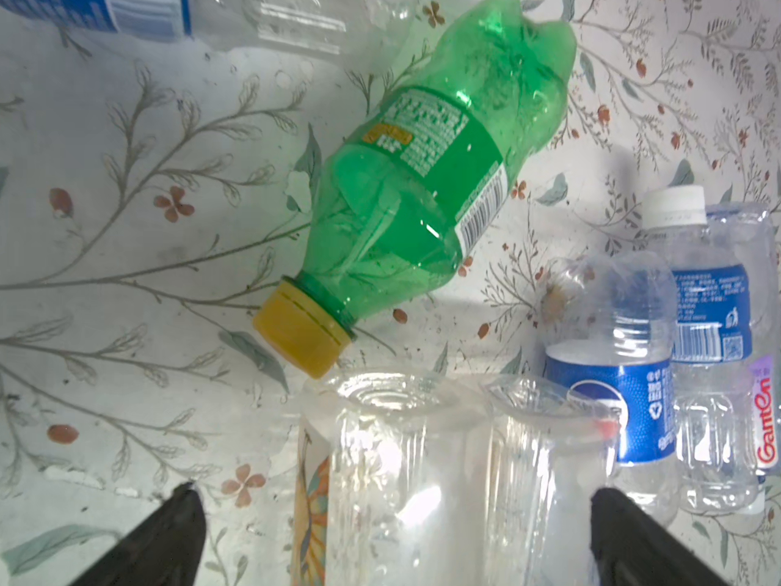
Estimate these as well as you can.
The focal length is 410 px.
Q: Relative to the blue-labelled bottle at x=609, y=300, does the green bottle at x=418, y=180 belong to the foreground or the background of the shot?
A: the foreground
Q: If the blue-labelled bottle at x=609, y=300 slid into the green bottle at x=418, y=180, which way would the green bottle at x=418, y=180 get knocked from the camera's view, left or right?
A: left
Q: If the camera fired its flash, would the blue-labelled bottle at x=609, y=300 catch more of that light than the green bottle at x=418, y=180?
A: no
Q: Turning the photo upside down by spinning it 180 degrees, on which side would the blue-labelled bottle at x=609, y=300 appear, right or left?
A: left
Q: Reading the image from its top edge downward, does the green bottle at x=418, y=180 come after the blue-labelled bottle at x=609, y=300?
A: no
